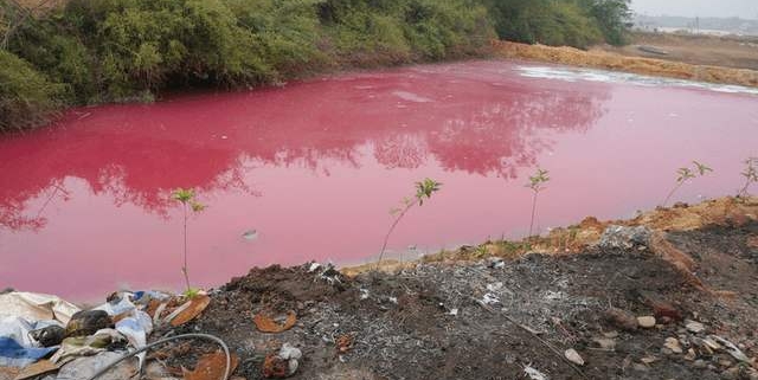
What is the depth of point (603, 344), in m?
2.95
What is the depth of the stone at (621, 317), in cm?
309.2
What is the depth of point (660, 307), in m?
3.19
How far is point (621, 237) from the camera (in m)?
4.05
